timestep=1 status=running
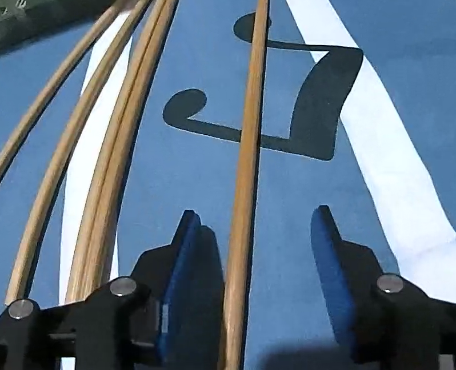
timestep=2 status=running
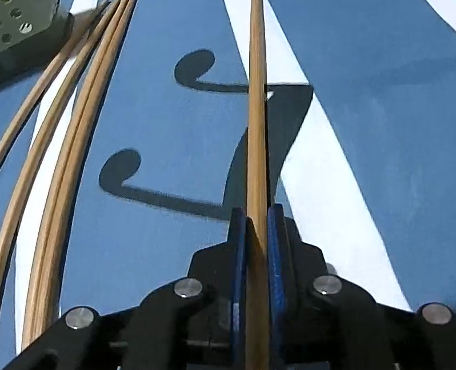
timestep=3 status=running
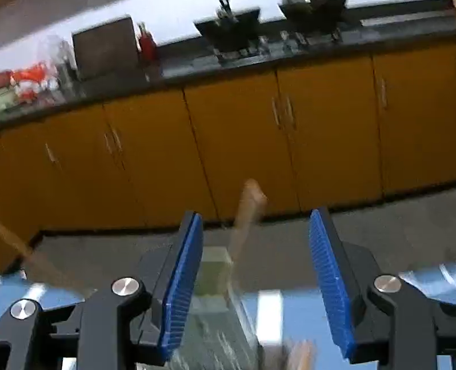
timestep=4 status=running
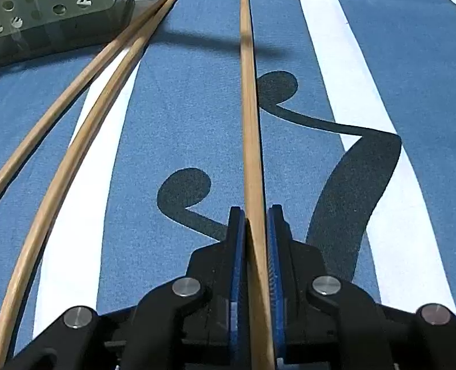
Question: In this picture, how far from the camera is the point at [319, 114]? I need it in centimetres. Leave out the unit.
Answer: 16.5

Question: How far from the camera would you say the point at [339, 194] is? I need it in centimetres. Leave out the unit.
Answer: 14.1

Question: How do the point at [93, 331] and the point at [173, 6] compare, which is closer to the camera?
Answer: point at [93, 331]

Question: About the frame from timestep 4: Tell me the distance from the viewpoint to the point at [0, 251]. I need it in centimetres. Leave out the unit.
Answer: 14.0

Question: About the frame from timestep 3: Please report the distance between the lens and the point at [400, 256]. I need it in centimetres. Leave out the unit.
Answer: 123.4

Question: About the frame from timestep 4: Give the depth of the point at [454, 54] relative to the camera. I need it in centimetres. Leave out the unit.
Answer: 18.2

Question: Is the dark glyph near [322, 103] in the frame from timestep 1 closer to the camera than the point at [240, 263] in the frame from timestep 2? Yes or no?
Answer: no

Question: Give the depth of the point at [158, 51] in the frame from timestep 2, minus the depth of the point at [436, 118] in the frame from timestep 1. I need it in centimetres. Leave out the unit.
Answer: 5.8

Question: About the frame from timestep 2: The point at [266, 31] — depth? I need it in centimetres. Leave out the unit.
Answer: 19.5

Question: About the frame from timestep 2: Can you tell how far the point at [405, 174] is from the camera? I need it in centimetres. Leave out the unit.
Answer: 13.3

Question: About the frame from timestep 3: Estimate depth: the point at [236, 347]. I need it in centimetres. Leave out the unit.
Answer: 31.1

